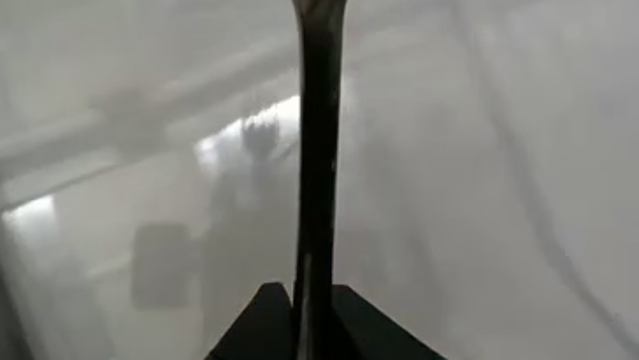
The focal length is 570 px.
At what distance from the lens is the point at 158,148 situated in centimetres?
25.6

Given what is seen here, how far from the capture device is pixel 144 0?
262 mm

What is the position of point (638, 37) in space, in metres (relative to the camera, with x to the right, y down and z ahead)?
(0.146, -0.065, 0.283)

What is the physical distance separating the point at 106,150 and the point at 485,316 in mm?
189

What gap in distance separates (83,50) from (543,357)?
0.25 meters

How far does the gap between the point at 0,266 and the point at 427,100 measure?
0.692ft

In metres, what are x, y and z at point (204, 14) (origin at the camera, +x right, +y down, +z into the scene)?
(-0.054, -0.076, 0.264)

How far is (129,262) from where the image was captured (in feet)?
0.82

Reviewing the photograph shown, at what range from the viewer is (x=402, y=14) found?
10.78 inches

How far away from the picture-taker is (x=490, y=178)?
0.27m

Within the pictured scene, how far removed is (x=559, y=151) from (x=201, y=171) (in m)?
0.16

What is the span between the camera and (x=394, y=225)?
0.27 meters

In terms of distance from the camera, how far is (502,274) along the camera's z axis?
0.27 metres

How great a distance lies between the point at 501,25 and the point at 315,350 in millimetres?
229

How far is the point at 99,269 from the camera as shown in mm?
250

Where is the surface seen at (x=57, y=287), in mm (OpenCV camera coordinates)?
(-121, 49, 247)

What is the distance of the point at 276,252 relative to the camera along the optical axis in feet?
0.85

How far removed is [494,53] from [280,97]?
101 millimetres
